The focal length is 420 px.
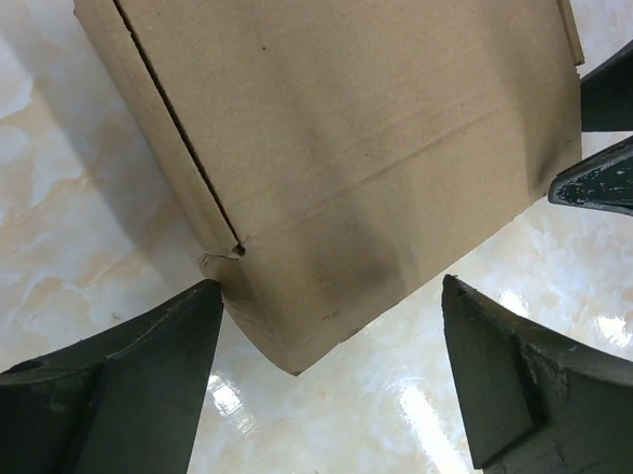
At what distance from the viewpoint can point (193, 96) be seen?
0.118 metres

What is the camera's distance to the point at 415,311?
21.6cm

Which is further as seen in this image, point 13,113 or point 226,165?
point 13,113

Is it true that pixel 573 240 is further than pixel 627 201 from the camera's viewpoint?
Yes

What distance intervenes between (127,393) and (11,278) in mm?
95

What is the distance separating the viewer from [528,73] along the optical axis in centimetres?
17.3

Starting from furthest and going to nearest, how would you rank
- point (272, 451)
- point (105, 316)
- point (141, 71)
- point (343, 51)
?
point (272, 451) → point (105, 316) → point (343, 51) → point (141, 71)

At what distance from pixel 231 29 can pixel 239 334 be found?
0.384 feet

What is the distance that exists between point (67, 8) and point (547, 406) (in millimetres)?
189

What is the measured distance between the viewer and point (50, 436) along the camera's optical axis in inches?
2.42

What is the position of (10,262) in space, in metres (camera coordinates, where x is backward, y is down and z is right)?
(-0.146, 0.009, -0.106)

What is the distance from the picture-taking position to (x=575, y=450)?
66 millimetres

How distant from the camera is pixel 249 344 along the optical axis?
0.595 ft

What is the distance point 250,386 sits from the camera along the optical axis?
0.597ft

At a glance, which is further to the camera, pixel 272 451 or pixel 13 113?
pixel 272 451

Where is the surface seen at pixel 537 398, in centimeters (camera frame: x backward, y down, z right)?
(-7.7, 3.0, 4.1)

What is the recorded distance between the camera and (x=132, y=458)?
0.085m

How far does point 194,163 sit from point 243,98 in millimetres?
24

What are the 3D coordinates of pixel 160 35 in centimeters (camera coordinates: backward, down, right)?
(-11.4, -5.5, -4.2)

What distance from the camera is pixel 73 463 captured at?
69 millimetres

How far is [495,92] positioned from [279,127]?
9.4cm

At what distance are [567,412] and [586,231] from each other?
246 millimetres

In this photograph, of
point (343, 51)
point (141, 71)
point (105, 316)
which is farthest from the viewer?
point (105, 316)
